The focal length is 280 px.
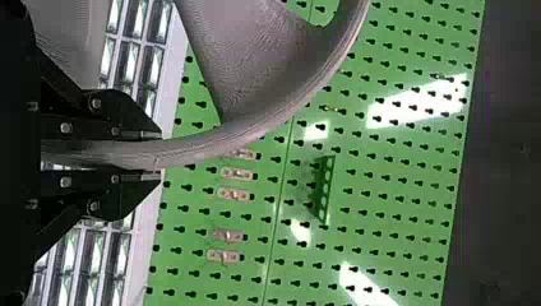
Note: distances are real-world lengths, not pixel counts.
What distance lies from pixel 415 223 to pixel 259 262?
0.427 m

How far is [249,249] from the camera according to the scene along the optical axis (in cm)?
66.8

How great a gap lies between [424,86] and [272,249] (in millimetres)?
592

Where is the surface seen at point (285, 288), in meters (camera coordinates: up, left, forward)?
(-0.331, -0.033, 0.681)

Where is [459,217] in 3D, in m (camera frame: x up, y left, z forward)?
(-0.190, -0.579, 0.840)

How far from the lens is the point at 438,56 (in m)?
0.751

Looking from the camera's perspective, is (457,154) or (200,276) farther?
(457,154)

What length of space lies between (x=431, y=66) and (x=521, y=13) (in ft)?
1.364

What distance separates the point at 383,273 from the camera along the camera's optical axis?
722 mm

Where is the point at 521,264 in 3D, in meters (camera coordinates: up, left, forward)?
(-0.350, -0.801, 0.876)

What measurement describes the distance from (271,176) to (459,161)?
0.532 m

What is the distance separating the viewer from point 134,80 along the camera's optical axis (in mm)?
484

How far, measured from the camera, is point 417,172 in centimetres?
73.9

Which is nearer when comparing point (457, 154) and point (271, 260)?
point (271, 260)

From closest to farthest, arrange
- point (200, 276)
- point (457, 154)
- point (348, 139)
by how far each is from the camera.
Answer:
point (200, 276) → point (348, 139) → point (457, 154)

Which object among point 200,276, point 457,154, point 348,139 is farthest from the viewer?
point 457,154

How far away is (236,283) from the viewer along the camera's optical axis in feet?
2.173

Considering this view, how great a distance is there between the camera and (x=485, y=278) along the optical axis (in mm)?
857

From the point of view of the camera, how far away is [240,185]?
0.666m

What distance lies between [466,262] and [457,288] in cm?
8.7

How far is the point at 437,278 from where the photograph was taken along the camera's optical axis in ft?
2.468

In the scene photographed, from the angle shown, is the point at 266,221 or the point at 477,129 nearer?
the point at 266,221

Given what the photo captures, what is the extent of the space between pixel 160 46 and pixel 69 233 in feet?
1.189
